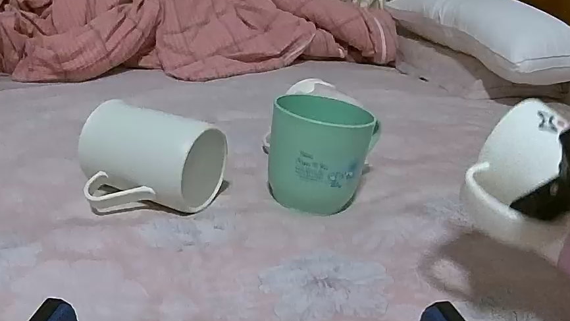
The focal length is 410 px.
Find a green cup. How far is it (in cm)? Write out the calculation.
Pixel: (317, 157)
Edges: (269, 147), (364, 162)
Size in the image = √((364 − 269)² + (162 − 147)²) = 96 px
Real size ≈ 8.1 cm
Distance = focal length × real size / size in the image = 410 × 8.1 / 96 = 34.6 cm
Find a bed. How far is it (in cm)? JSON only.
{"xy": [182, 292], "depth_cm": 23.4}
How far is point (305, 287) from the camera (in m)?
0.241
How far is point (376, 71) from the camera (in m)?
1.059
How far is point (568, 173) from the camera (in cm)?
14.4
